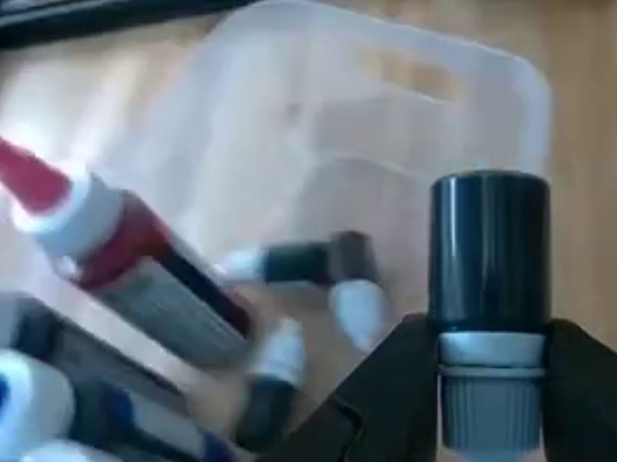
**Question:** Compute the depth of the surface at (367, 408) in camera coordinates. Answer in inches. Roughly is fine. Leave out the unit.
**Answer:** 3

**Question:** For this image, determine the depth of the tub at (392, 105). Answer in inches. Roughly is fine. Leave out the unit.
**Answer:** 13

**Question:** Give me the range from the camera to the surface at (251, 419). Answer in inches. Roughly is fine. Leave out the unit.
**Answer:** 10

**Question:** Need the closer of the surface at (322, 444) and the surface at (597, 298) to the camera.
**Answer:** surface at (322, 444)

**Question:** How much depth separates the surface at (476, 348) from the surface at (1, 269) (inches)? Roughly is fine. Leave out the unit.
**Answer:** 11

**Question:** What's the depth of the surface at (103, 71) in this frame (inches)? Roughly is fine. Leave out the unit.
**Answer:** 17

